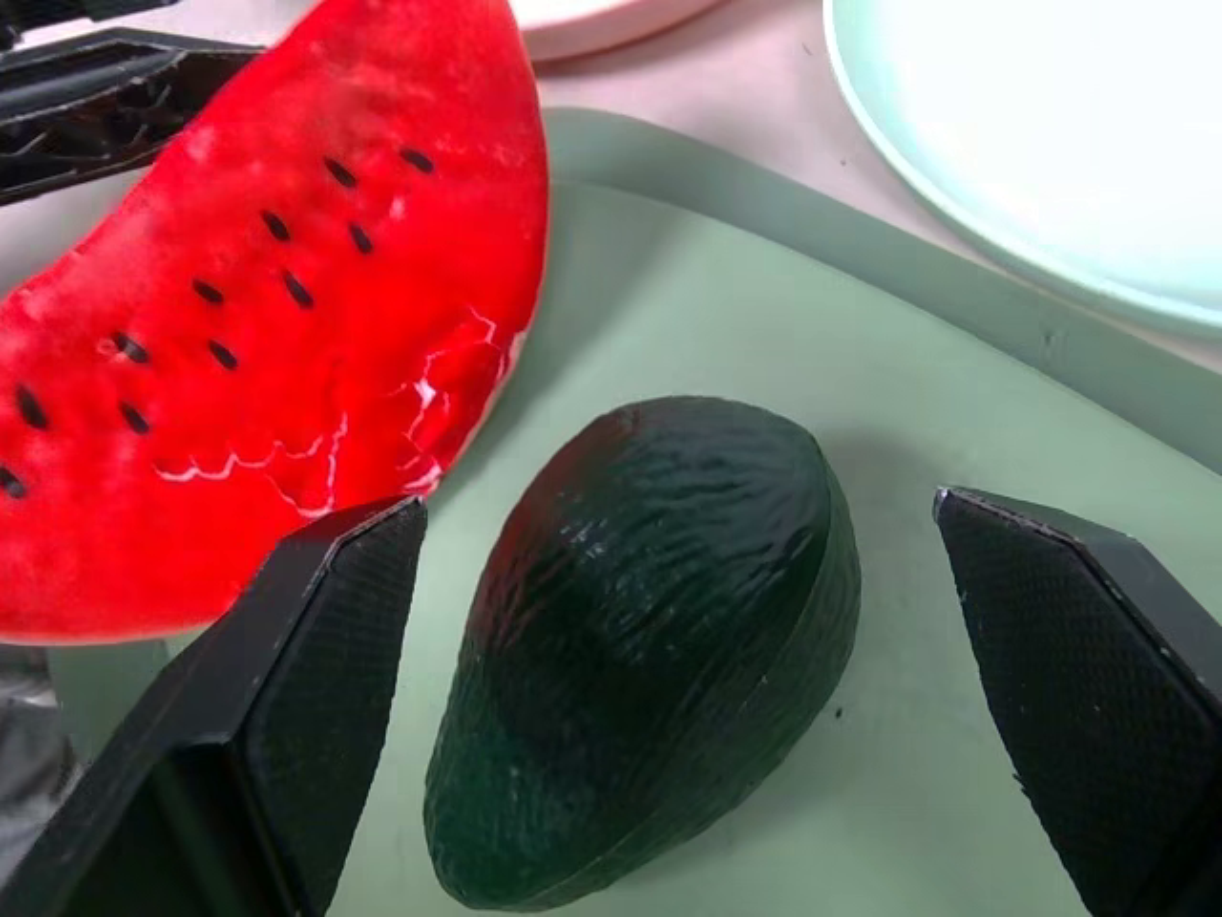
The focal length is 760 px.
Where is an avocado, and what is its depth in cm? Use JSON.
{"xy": [650, 633], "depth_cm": 9.2}
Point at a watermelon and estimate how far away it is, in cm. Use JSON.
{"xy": [270, 383], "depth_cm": 13.5}
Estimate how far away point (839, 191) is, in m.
0.168
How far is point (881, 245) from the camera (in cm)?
15.9
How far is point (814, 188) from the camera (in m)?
0.169
